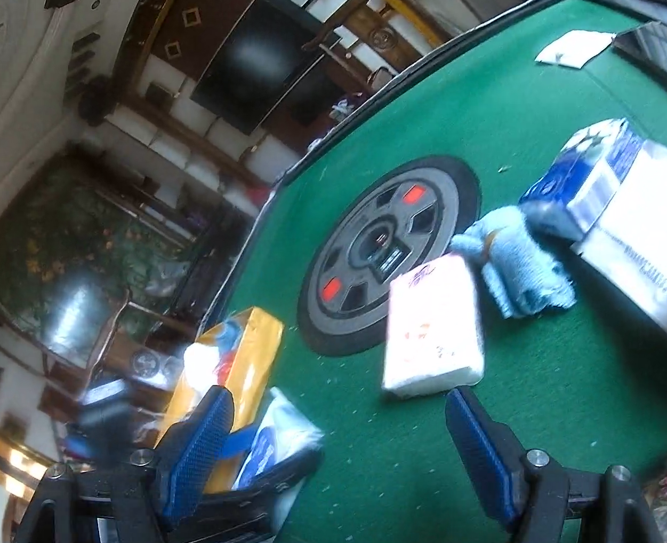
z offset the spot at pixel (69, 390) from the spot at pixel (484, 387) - 1.9 m
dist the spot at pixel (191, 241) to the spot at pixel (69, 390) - 2.1 m
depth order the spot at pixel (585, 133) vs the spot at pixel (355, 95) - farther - The spot at pixel (355, 95)
